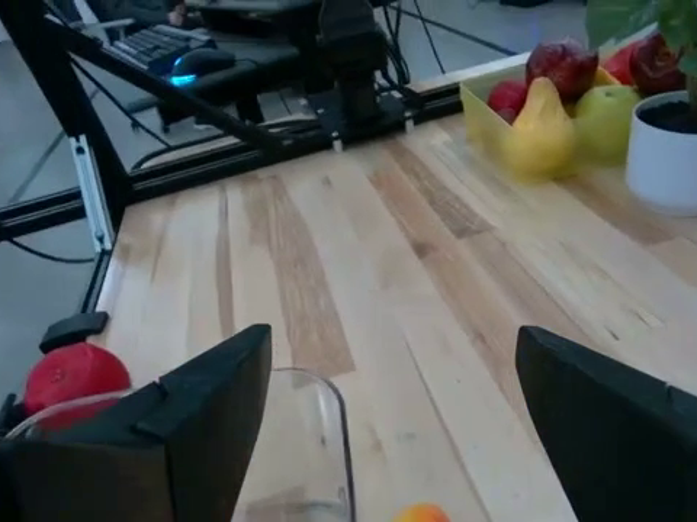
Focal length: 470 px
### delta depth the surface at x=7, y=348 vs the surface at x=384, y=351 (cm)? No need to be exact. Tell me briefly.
139 cm behind.

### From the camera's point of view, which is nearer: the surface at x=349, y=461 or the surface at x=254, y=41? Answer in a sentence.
The surface at x=349, y=461 sits closer.

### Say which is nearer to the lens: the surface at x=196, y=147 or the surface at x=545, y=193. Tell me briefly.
Looks like the surface at x=545, y=193.

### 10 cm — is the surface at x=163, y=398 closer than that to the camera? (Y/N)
Y

